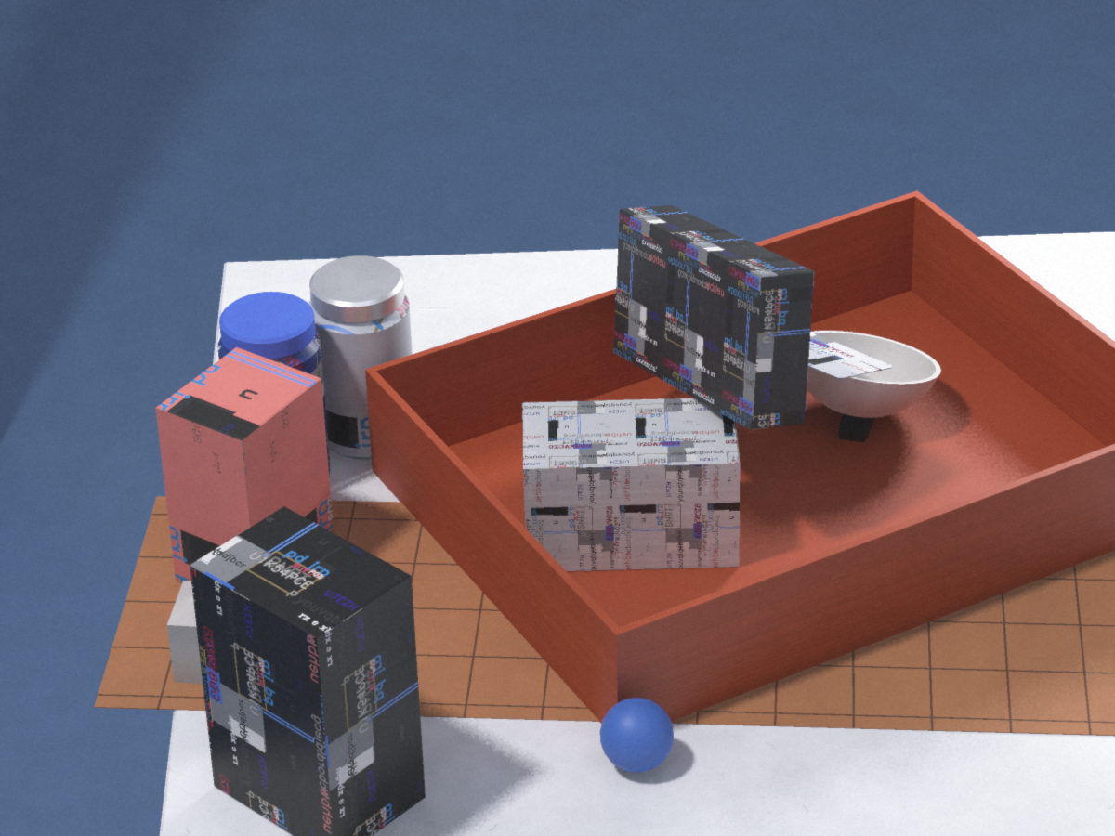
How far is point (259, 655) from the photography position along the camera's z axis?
1.671 meters

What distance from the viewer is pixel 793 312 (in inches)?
72.73

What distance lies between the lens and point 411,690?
67.12 inches

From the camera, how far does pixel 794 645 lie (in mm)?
1819

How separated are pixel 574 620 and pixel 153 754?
122.5 centimetres

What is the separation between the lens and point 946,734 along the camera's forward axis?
1785 millimetres

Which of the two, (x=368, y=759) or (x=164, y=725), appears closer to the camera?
(x=368, y=759)

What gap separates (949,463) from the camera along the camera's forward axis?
6.529 feet

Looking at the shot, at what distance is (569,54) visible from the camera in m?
4.016

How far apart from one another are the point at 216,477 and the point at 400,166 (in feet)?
6.498

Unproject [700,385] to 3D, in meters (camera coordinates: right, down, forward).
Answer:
(0.083, -0.019, 1.908)

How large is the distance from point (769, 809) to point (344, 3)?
2.544 metres

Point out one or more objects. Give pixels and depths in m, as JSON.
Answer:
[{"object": "bowl", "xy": [875, 385], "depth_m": 1.968}, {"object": "box", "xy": [714, 316], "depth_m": 1.885}]

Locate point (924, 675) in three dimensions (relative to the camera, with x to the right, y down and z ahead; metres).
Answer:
(0.205, 0.144, 1.826)

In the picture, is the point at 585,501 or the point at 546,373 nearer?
the point at 585,501

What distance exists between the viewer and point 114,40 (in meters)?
4.076

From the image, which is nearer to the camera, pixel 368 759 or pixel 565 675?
pixel 368 759

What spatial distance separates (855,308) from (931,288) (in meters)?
0.051
